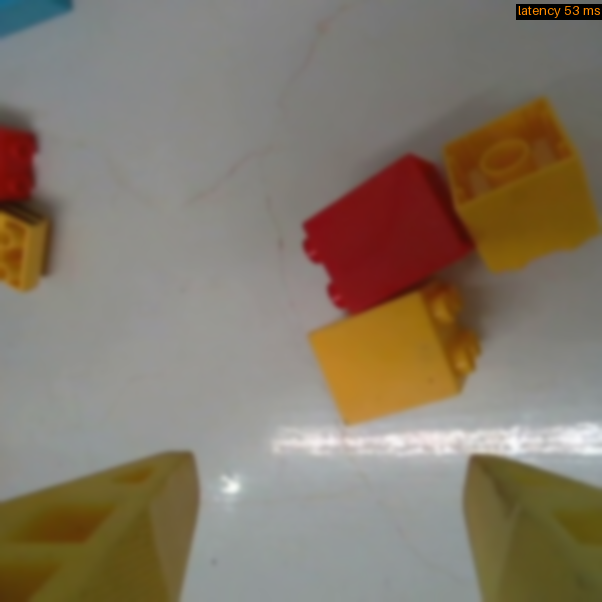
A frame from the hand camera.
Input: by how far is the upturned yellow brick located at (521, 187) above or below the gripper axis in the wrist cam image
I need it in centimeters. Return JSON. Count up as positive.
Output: {"up_cm": 4.2}
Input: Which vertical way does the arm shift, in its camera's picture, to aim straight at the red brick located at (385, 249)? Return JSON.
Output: {"estimate": "up"}
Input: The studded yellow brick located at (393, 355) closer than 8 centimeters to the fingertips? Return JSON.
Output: {"estimate": true}
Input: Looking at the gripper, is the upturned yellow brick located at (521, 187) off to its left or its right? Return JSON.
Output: {"estimate": "right"}
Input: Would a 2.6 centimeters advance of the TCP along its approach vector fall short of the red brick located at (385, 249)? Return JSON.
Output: {"estimate": true}
